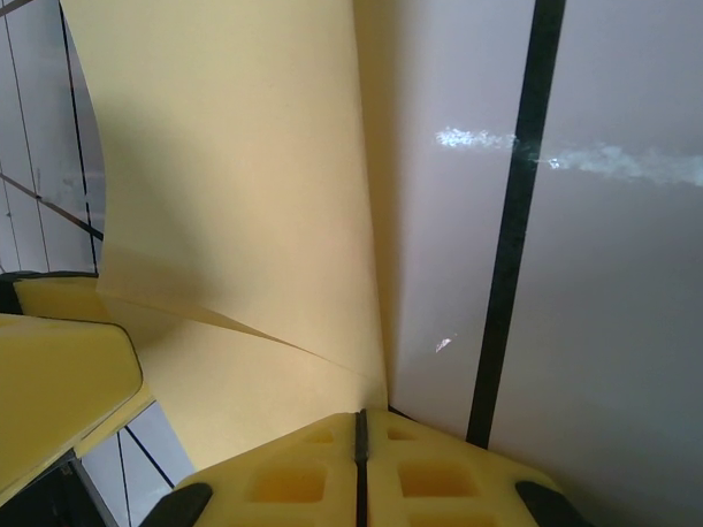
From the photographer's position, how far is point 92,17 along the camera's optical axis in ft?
0.432

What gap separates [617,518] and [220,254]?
0.310ft

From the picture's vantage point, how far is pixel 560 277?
0.061m

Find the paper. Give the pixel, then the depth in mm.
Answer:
(215, 160), 107 mm

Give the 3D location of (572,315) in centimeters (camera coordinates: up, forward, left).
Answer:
(-0.7, 6.1, -3.0)

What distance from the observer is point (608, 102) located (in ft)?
0.176

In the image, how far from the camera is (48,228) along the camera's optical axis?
0.269 m

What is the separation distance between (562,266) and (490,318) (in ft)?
0.046

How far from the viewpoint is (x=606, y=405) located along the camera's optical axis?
60 mm

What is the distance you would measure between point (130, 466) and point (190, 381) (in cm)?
14.7

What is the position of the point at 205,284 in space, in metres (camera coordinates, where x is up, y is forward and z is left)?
(-0.006, 0.121, 0.039)

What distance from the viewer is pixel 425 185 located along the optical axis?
0.074 metres

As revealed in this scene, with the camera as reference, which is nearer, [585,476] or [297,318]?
[585,476]

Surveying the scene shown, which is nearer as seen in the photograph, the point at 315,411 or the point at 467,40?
the point at 467,40

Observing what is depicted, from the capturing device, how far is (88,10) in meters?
0.133

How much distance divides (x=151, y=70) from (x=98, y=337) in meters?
0.069

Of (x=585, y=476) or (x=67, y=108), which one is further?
(x=67, y=108)

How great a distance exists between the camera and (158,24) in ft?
0.361
